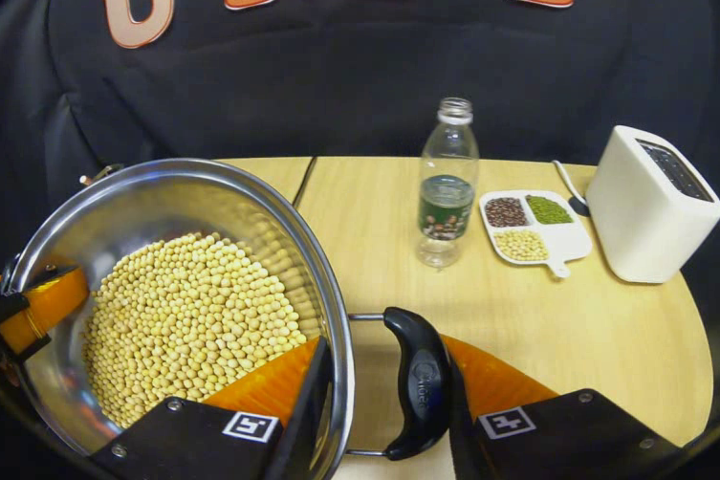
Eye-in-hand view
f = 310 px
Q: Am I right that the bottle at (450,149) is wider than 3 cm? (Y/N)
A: Y.
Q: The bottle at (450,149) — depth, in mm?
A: I'd say 263 mm.
